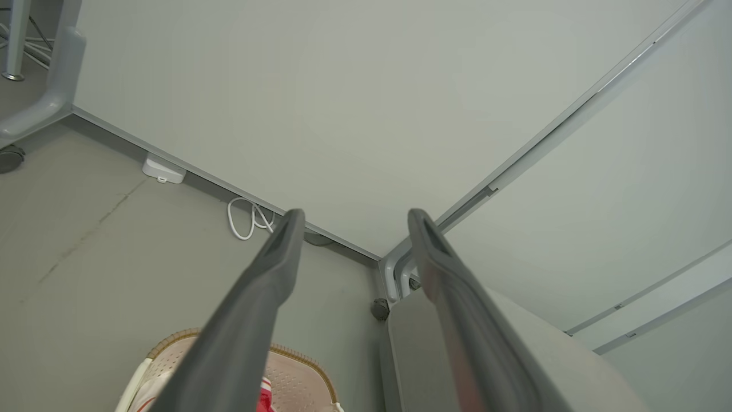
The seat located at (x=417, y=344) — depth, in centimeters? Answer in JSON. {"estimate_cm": 59.9}
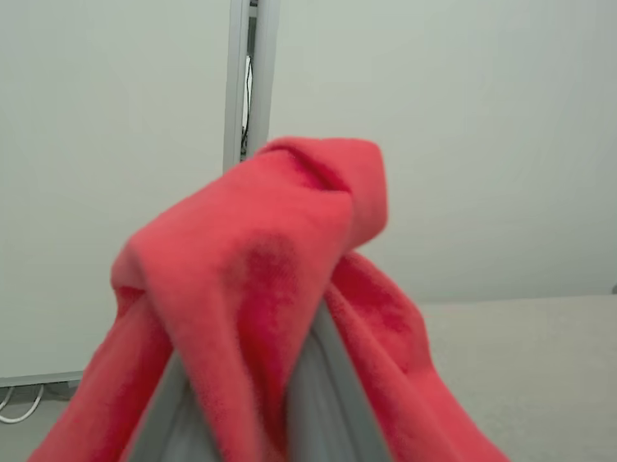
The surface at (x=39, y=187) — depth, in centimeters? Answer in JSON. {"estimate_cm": 59.3}
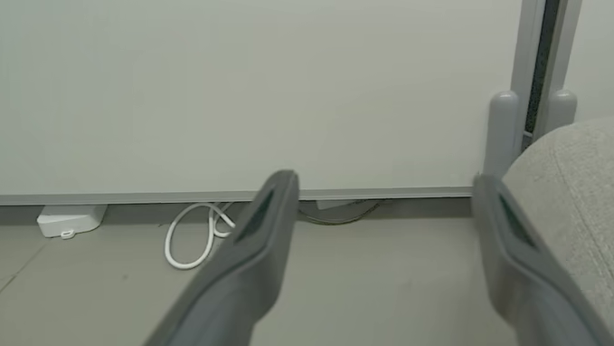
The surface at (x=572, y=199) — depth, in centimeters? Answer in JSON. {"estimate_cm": 23.9}
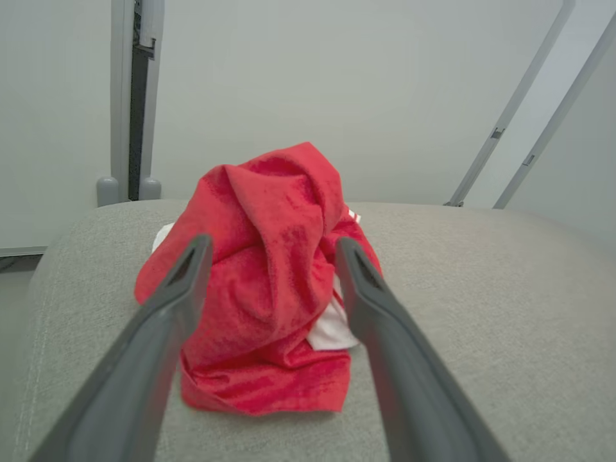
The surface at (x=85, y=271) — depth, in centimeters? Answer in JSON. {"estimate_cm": 24.7}
